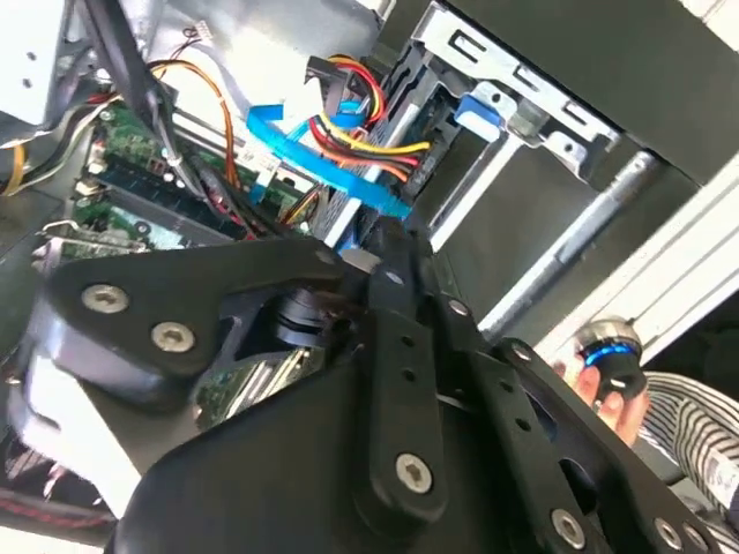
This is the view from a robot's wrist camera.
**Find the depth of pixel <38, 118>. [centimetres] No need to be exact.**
16 centimetres

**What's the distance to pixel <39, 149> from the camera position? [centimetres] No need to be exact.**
31 centimetres

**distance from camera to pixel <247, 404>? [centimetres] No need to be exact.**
35 centimetres

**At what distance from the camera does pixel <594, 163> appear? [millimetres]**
169 millimetres

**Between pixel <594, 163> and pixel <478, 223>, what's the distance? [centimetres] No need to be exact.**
14 centimetres

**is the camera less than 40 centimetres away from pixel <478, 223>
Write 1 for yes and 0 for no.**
1

